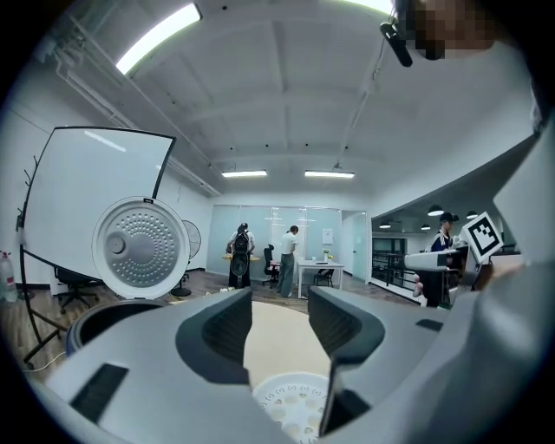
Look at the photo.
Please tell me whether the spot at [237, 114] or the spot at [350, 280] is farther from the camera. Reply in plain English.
Given the spot at [237, 114] and the spot at [350, 280], the farther one from the lens is the spot at [350, 280].

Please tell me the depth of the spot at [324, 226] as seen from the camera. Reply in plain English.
The spot at [324, 226] has a depth from the camera of 3.88 metres.

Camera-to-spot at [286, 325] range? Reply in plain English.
From where the picture was taken, the spot at [286, 325] is about 0.54 metres away.

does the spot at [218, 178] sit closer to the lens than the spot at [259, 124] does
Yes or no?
no

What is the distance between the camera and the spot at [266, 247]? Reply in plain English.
From where the picture was taken, the spot at [266, 247] is about 3.92 metres away.

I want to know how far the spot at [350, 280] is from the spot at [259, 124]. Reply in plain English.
Straight-line distance, the spot at [350, 280] to the spot at [259, 124]: 5.16 metres.

